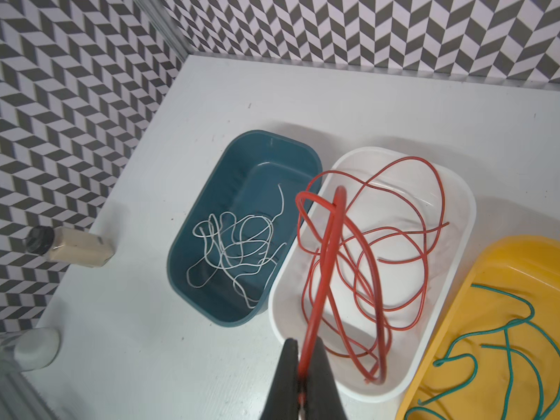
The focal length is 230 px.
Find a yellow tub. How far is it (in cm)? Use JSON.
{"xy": [533, 267], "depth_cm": 25.3}
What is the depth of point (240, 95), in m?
0.515
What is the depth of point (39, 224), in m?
0.466
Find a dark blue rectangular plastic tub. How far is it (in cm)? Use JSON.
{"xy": [262, 161], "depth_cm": 42.6}
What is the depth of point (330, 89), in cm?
44.0
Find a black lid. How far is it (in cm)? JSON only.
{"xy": [40, 235], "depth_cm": 37.6}
